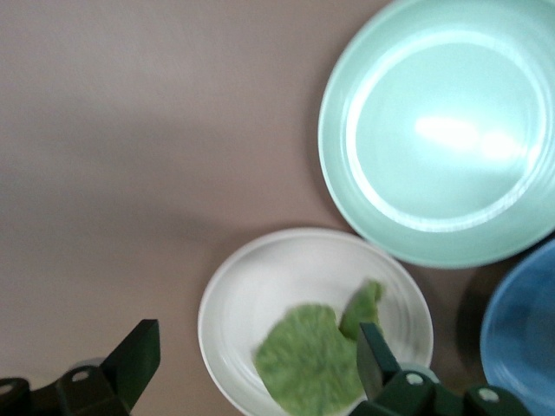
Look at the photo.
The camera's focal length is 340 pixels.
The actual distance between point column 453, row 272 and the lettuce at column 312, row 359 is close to 145 mm.
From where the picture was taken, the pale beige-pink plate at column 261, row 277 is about 296 mm away.
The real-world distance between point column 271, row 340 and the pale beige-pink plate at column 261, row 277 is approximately 62 mm.
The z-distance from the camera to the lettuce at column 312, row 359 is 303 mm.
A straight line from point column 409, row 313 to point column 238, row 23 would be 271 mm long.
